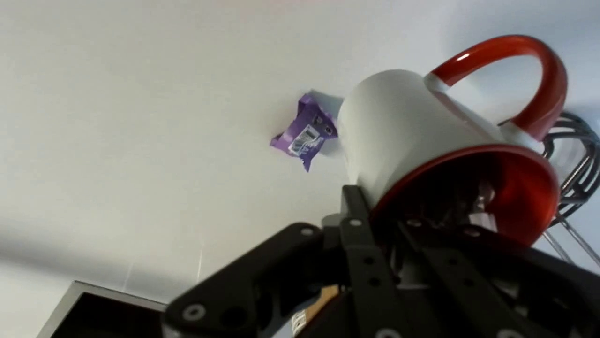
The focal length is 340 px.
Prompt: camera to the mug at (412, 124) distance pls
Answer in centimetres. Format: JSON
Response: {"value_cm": 15.6}

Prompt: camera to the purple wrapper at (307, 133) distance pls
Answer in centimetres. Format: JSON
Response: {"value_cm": 28.9}

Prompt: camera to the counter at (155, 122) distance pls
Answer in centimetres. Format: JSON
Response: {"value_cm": 29.7}

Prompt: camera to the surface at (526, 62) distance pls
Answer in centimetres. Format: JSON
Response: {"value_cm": 29.0}

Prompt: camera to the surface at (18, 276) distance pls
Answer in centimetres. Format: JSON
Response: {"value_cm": 42.0}

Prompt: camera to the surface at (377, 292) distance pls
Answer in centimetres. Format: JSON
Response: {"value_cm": 8.4}

